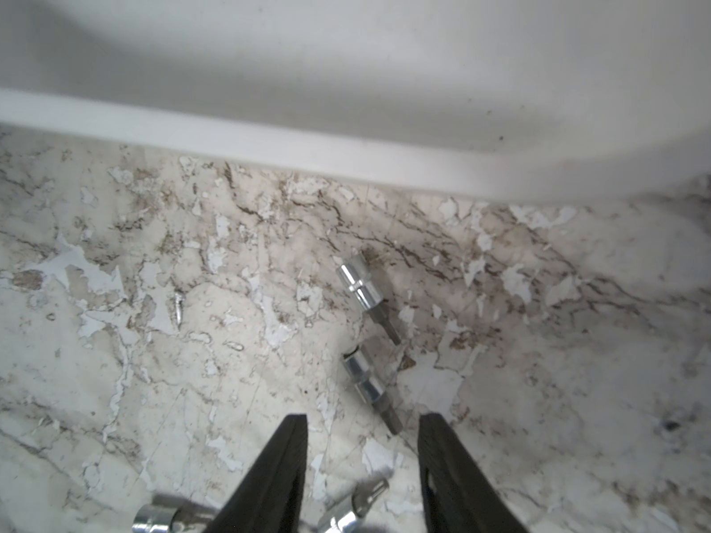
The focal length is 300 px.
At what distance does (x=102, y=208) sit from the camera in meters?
0.13

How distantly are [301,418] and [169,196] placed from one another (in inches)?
3.85

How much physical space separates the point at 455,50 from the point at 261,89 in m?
0.07

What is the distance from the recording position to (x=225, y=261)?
0.401ft

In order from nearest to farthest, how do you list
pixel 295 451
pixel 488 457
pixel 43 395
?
pixel 295 451 → pixel 488 457 → pixel 43 395

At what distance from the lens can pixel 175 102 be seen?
116mm

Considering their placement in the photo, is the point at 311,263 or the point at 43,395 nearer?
the point at 311,263

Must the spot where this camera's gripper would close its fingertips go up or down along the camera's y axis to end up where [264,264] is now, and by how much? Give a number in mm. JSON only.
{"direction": "up", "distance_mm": 51}

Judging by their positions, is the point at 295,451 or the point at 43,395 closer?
the point at 295,451

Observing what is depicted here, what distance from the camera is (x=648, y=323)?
3.89 inches

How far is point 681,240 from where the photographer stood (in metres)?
0.10

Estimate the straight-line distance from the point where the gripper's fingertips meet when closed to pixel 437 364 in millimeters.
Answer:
38

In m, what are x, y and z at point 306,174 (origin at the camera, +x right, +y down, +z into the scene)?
(-0.019, -0.032, 0.113)

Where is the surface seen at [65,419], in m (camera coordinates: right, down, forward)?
(-0.140, 0.069, 0.145)

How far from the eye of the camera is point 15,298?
0.14 metres

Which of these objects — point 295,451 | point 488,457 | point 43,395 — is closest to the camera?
point 295,451

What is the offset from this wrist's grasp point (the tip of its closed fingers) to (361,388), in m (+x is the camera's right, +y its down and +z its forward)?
(0.002, -0.009, 0.013)

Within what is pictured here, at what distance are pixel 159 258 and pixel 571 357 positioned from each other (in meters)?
0.16

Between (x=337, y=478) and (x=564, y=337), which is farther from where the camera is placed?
(x=337, y=478)

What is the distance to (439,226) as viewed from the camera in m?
0.11

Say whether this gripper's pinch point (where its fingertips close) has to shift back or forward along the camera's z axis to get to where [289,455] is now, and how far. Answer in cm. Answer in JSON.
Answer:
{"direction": "back", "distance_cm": 1.7}

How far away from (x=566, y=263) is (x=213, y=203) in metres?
0.13

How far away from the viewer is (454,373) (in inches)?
4.38

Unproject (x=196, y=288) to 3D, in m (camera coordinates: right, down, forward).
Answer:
(-0.067, 0.008, 0.126)

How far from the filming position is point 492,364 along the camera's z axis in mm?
109

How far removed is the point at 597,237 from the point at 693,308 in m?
0.04

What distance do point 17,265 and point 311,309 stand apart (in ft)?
0.47
